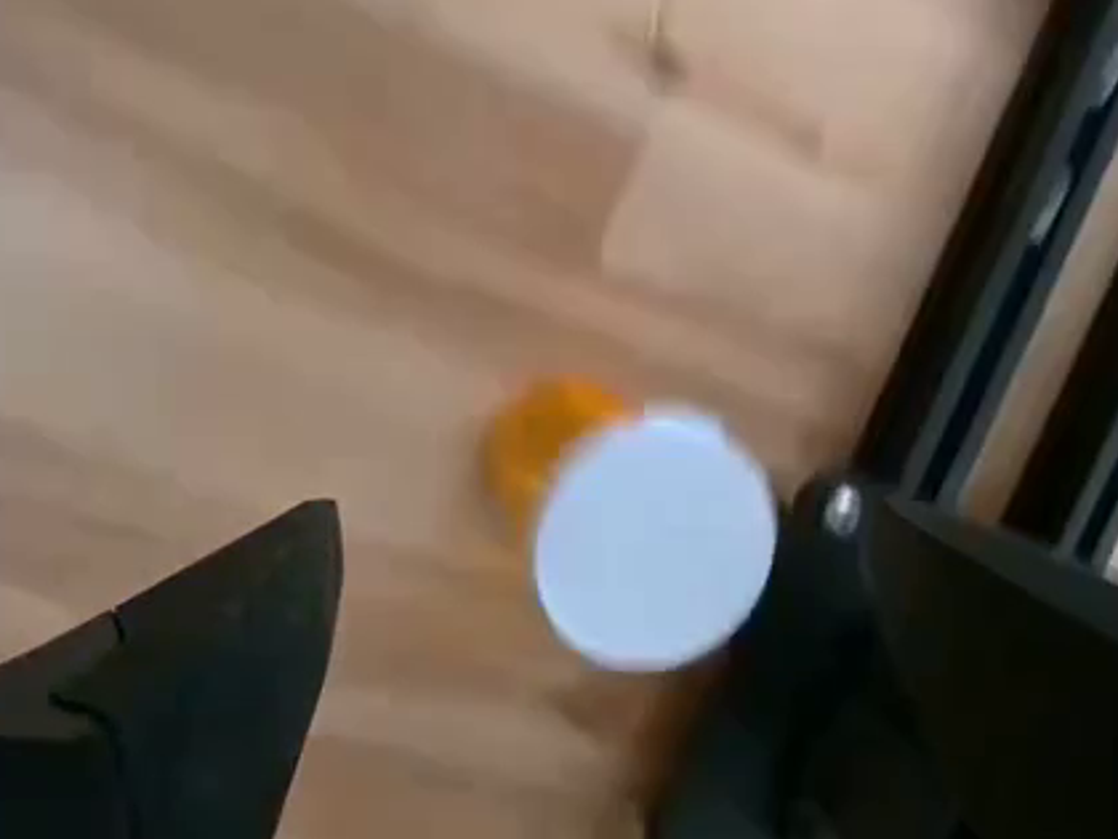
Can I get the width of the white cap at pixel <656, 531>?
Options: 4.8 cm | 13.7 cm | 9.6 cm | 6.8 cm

4.8 cm

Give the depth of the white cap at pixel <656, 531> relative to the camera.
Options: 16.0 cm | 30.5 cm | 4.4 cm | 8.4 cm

16.0 cm

